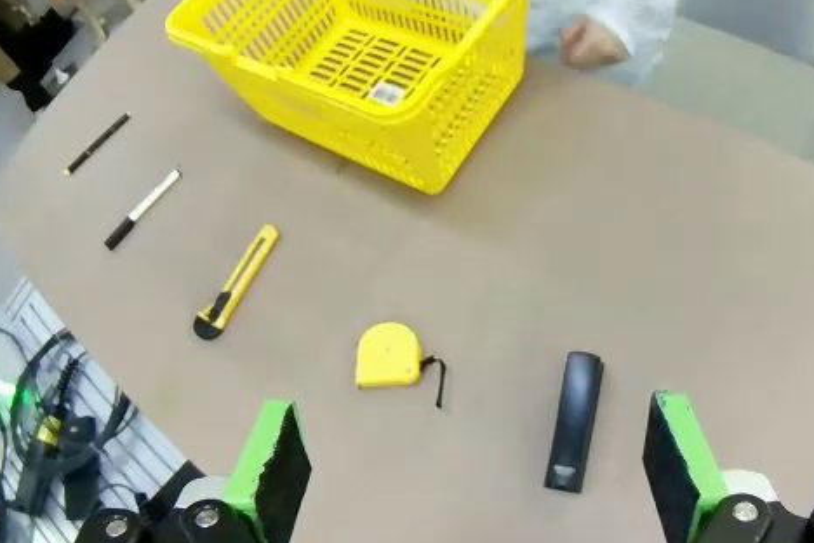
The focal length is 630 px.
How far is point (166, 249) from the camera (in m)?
0.690
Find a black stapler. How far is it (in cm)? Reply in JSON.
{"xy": [573, 422], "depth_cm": 50.2}
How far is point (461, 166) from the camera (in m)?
0.689
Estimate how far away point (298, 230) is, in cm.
67.7
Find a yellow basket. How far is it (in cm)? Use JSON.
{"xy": [362, 28], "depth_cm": 76.7}
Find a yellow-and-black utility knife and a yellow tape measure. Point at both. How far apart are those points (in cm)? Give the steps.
Yellow-and-black utility knife: pixel (237, 282), depth ≈ 64.4 cm
Yellow tape measure: pixel (390, 357), depth ≈ 58.1 cm
Gap in the image plane ≈ 18.5 cm
Depth gap = 64.4 - 58.1 = 6.3 cm
Distance = sqrt(gap in the image plane^2 + depth gap^2) = sqrt(18.5^2 + 6.3^2) = 19.5 cm
